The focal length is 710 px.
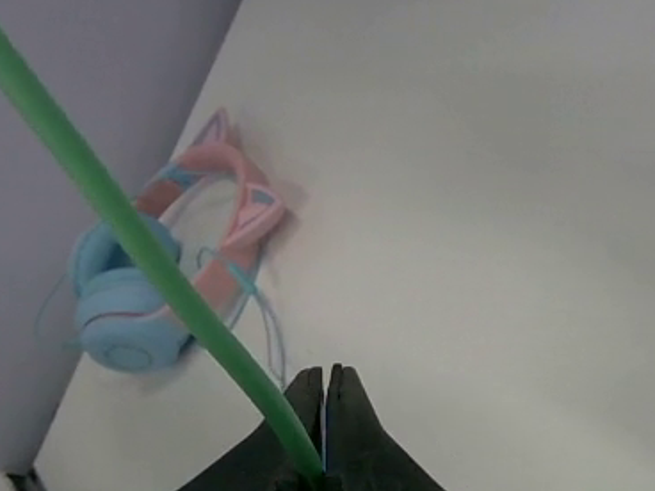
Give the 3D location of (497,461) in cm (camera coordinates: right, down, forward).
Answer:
(7.3, 9.3, 29.4)

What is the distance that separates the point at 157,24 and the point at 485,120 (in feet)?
1.537

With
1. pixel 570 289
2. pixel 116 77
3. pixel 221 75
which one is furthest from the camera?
pixel 116 77

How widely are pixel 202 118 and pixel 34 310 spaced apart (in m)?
0.261

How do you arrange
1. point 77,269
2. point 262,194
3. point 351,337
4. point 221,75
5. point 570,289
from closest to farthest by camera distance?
point 570,289
point 351,337
point 262,194
point 77,269
point 221,75

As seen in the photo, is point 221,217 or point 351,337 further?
point 221,217

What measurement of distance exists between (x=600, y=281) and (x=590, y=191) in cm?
4.5

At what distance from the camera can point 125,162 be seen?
74.6cm

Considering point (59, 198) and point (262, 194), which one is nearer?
point (262, 194)

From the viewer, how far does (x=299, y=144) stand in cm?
52.2

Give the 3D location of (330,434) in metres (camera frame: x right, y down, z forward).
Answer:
(0.000, 0.028, 0.103)

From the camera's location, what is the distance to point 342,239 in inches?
17.27

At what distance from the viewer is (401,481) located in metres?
0.085

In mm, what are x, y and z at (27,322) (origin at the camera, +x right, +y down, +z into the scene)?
(-304, 79, 718)

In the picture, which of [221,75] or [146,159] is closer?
[221,75]

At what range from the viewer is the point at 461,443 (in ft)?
1.022

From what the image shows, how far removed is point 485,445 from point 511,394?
26 mm

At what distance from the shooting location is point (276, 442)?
0.102 meters

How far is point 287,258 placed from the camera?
0.477m

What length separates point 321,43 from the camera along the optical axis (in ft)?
1.822

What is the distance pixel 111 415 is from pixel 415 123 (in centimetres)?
35.6

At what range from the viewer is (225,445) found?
1.474 ft

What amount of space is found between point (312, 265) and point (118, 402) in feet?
0.801
